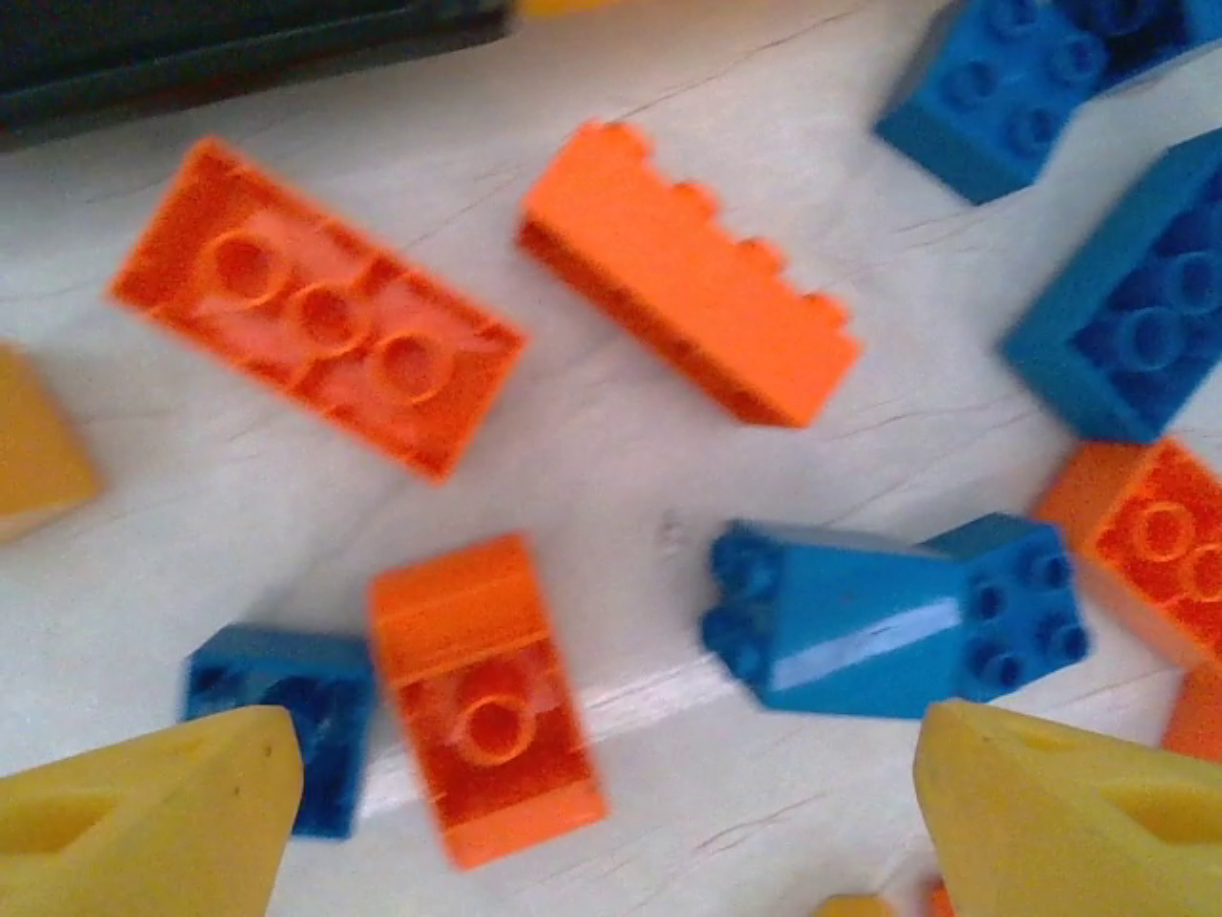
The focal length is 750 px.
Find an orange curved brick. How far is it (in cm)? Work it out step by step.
Pixel: (631, 237)
Edge pixels: (550, 164), (832, 390)
Apparent span = √((832 - 550)² + (390 - 164)²) = 361 px
Physical span ≈ 6.3 cm
Depth = focal length × physical span / apparent span = 750 × 6.3 / 361 = 13.1 cm
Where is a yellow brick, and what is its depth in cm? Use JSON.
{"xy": [48, 476], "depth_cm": 12.8}
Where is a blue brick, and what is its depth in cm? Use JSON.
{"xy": [316, 677], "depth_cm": 13.5}
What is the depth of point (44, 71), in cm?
11.0
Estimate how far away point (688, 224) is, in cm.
12.9
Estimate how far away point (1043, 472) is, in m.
0.18
